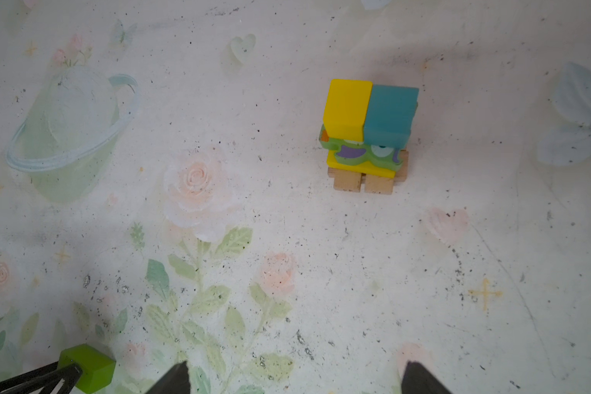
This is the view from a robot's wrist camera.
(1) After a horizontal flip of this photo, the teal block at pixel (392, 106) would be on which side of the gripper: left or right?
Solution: left
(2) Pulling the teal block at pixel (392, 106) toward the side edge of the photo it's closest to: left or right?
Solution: right
